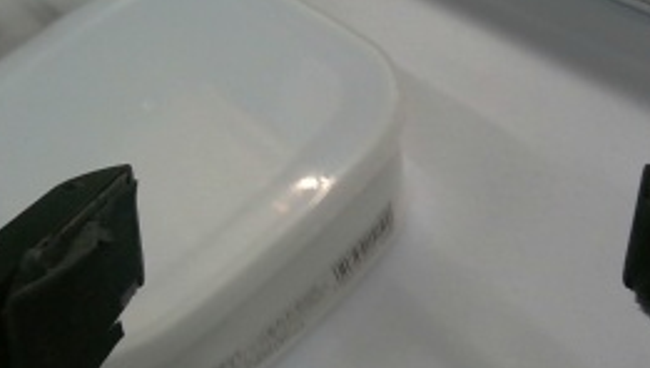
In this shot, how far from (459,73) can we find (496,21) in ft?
0.114

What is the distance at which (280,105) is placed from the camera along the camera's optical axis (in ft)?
0.469

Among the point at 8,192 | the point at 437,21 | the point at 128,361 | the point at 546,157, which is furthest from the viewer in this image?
the point at 437,21

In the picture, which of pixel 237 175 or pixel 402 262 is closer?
pixel 237 175

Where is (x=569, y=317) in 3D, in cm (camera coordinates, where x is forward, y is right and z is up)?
(16.0, 7.2, -3.9)

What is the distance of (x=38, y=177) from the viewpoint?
15.1cm

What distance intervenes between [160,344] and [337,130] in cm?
6.4

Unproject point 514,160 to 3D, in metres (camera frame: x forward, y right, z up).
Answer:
(0.193, 0.068, 0.009)

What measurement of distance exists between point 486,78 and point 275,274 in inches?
5.17

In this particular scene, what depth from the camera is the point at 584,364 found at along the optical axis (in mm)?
153

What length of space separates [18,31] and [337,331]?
252 millimetres

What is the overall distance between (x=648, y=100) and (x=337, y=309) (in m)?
0.136

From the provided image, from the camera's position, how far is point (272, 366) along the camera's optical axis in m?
0.172

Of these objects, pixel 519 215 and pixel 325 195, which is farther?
pixel 519 215

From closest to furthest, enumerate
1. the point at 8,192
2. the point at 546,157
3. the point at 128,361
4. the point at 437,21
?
the point at 128,361, the point at 8,192, the point at 546,157, the point at 437,21

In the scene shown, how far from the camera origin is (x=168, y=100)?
154mm

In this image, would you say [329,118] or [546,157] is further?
[546,157]

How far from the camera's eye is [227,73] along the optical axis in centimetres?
15.4

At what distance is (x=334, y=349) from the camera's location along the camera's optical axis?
171 mm

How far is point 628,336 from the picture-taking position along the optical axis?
0.154 m

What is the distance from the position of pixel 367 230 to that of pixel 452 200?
0.048 meters

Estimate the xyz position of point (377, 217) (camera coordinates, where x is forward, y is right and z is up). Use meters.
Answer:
(0.156, 0.015, -0.010)

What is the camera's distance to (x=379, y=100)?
5.41 inches
